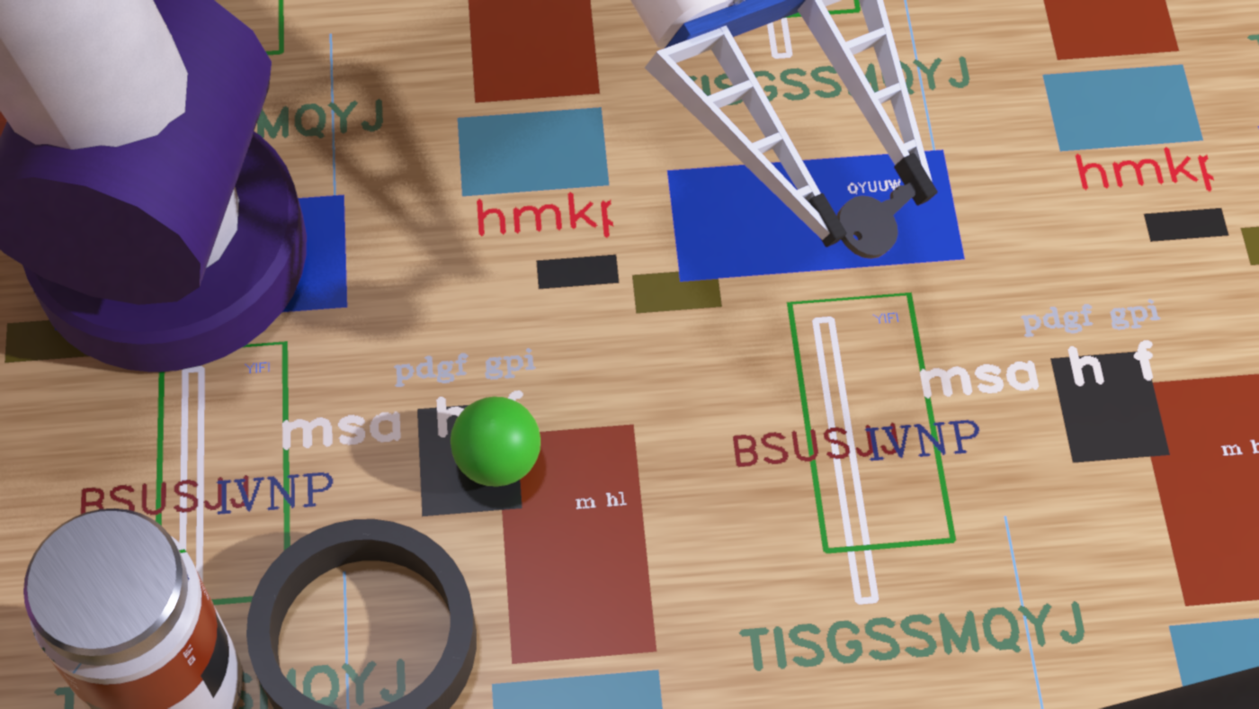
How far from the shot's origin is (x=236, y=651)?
85.4 centimetres

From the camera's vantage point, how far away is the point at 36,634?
760 mm

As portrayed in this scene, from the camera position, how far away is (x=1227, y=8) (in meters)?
1.033

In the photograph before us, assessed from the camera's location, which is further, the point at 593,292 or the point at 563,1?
the point at 563,1

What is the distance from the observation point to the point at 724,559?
89.0 cm

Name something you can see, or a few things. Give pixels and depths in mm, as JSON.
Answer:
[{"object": "ball", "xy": [495, 441], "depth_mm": 875}]

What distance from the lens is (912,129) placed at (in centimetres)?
82.8

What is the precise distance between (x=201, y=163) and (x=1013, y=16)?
1.406 ft

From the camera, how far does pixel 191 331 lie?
90.6 centimetres

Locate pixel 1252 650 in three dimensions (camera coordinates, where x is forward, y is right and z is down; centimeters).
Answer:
(87.0, 26.8, 12.7)

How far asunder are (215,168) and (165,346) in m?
0.098

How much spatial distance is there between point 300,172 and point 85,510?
0.198 metres

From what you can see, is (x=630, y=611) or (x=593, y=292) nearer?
(x=630, y=611)

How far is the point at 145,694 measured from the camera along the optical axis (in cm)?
77.3

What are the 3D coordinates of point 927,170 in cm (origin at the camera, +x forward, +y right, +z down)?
(82.4, 12.2, -7.5)

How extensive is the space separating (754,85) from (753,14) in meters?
0.032

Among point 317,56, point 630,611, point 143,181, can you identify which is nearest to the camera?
point 143,181

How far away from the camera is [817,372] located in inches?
36.76
